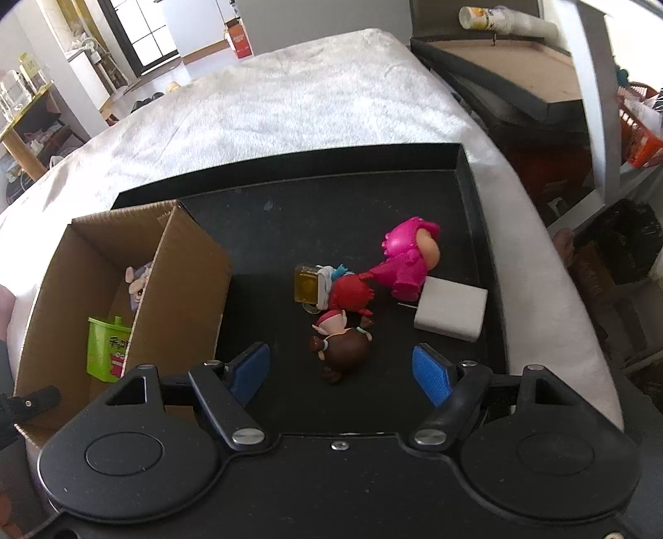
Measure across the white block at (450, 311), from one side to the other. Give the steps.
True span: about 3.6 cm
Opposite edges: (445, 335), (458, 282)
Span in the image = sqrt((458 - 445)^2 + (335 - 282)^2) = 55 px
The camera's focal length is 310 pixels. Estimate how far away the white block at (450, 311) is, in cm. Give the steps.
Depth = focal length * true span / span in the image = 310 * 3.6 / 55 = 20.3 cm
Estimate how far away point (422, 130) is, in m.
0.296
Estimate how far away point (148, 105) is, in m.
0.536
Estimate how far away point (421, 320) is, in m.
0.192
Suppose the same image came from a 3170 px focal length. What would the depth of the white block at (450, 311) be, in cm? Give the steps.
Depth = focal length * true span / span in the image = 3170 * 3.6 / 55 = 207.5 cm
